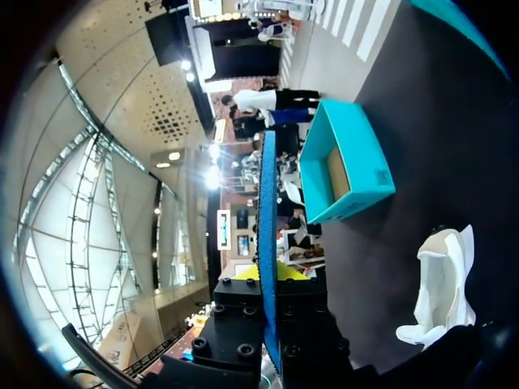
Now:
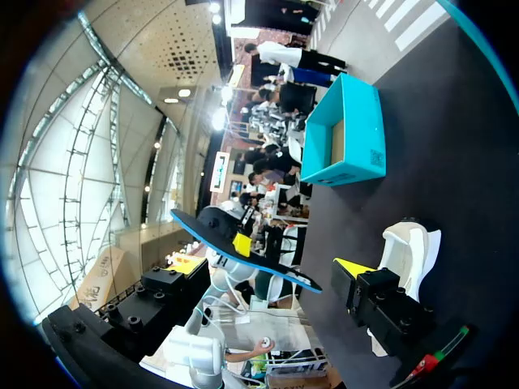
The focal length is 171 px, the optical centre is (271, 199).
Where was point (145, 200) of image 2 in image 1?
[155, 266]
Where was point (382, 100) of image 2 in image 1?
[368, 114]
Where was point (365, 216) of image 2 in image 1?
[385, 240]
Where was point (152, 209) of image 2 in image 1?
[163, 274]
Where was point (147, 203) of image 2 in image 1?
[157, 269]
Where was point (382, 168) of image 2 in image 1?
[390, 186]
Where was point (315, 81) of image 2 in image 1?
[295, 119]
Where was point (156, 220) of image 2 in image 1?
[169, 285]
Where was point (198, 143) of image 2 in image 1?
[197, 205]
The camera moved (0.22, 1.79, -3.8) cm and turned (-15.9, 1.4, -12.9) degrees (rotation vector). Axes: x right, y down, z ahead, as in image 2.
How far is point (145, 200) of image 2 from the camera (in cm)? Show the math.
Match in image 1: (155, 266)
Lens distortion: too large to triangulate
Depth by eye ≈ 493.9 cm
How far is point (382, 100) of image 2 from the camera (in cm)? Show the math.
Match in image 1: (368, 114)
Lens distortion: too large to triangulate
Depth by eye ≈ 37.4 cm
